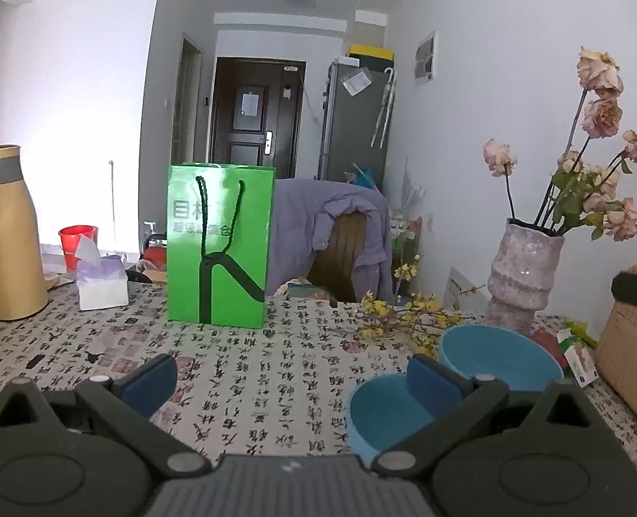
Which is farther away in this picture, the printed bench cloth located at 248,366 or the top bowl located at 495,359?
The printed bench cloth.
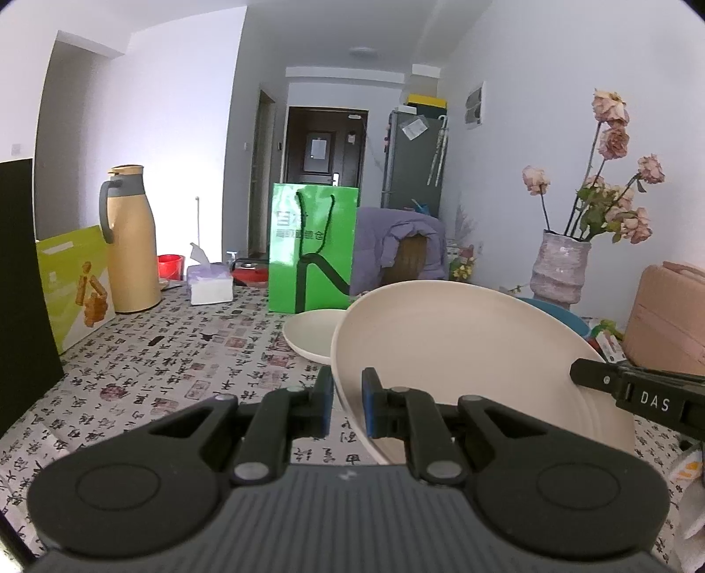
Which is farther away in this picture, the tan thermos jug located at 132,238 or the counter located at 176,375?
The tan thermos jug.
